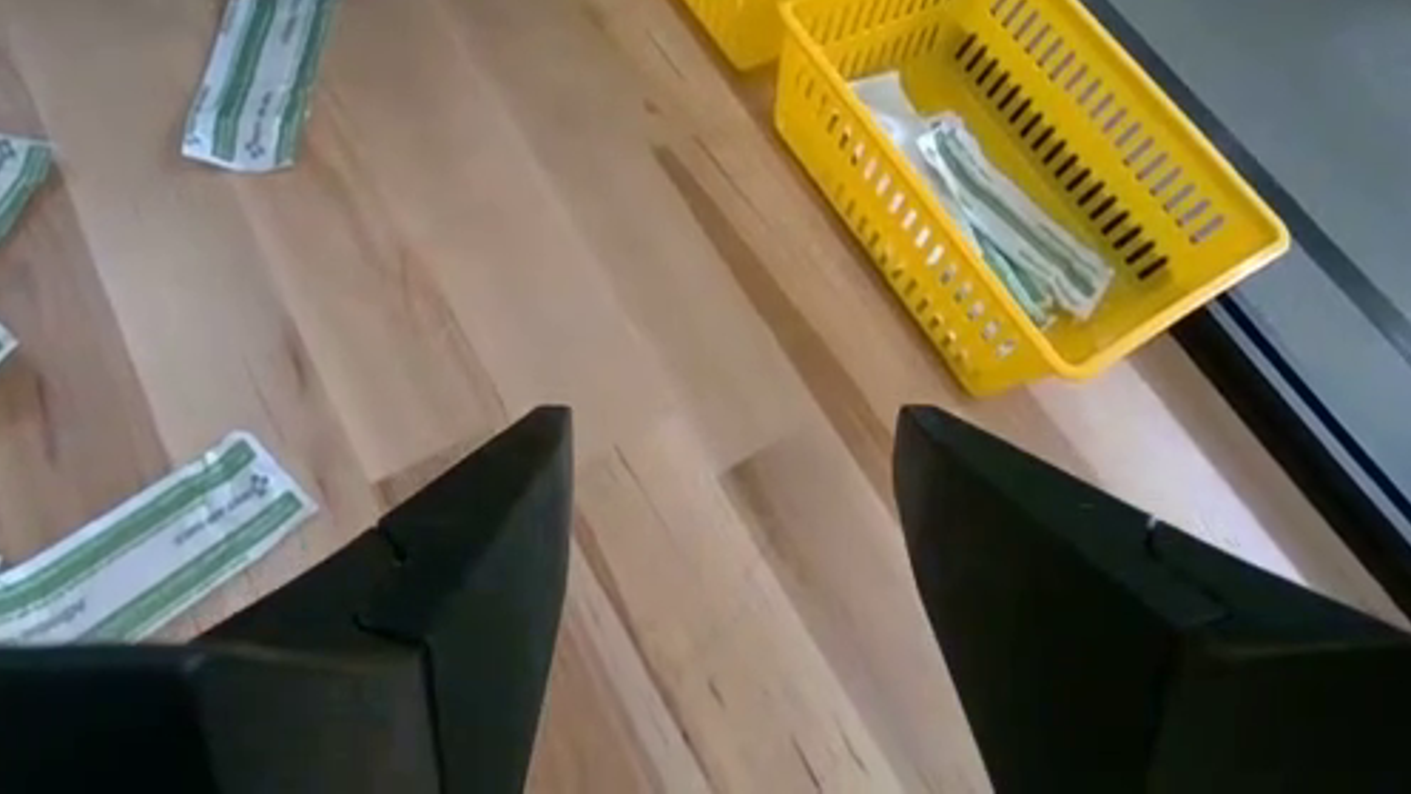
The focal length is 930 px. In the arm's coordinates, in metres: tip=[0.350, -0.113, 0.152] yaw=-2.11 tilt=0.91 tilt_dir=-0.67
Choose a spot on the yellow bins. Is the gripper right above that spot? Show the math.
Yellow bins: pixel (982, 140)
Spot straight below the gripper: (605, 665)
Gap right in the image ≈ 0.141 m
Gap up in the image ≈ 0.194 m
Image right, in the arm's axes = (cos(yaw), sin(yaw)) = (cos(-2.11), sin(-2.11)) = (-0.513, -0.858)
Image up, in the arm's axes = (-sin(yaw), cos(yaw)) = (0.858, -0.513)
Move = gap right × image right + gap up × image up = 0.141 × (-0.513, -0.858) + 0.194 × (0.858, -0.513) = (0.094, -0.220) m
Target = tip + move = (0.350, -0.113) + (0.094, -0.220) = (0.444, -0.333) m
Distance to move = √(0.094² + (-0.220)²) = 0.239 m
Lined up (within 0.02 m)? 0.239 ≥ 0.02, so no
